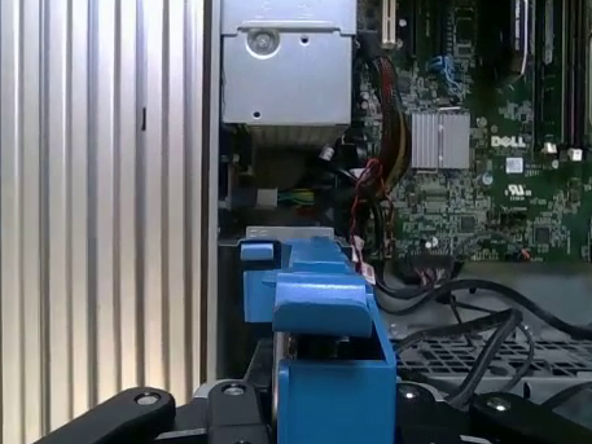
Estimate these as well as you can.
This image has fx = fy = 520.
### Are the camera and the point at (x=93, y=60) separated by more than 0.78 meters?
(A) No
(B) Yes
A

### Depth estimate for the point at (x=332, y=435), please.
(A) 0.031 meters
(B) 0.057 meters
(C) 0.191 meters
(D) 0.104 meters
D

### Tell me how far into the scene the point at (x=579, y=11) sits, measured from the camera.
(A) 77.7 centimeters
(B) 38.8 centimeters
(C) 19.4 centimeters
B

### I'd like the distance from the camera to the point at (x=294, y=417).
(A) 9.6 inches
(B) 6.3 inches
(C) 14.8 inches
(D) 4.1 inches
D

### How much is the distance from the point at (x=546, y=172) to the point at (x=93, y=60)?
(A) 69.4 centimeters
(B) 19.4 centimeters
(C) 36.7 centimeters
C

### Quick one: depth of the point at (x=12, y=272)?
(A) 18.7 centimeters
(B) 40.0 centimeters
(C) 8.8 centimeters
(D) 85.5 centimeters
B

